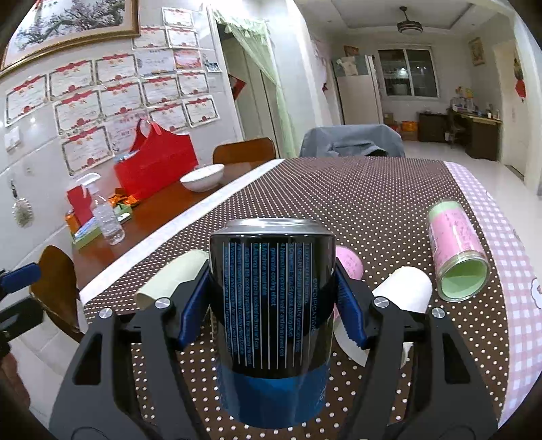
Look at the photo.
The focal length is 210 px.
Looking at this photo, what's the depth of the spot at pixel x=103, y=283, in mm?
~306 mm
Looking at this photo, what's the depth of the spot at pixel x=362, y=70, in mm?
~2751 mm
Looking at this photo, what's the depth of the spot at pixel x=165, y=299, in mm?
~73 mm
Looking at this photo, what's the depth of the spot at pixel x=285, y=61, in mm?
~1970 mm
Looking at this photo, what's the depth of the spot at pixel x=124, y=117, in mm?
~825 mm
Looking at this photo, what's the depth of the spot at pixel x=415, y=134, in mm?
~3489 mm
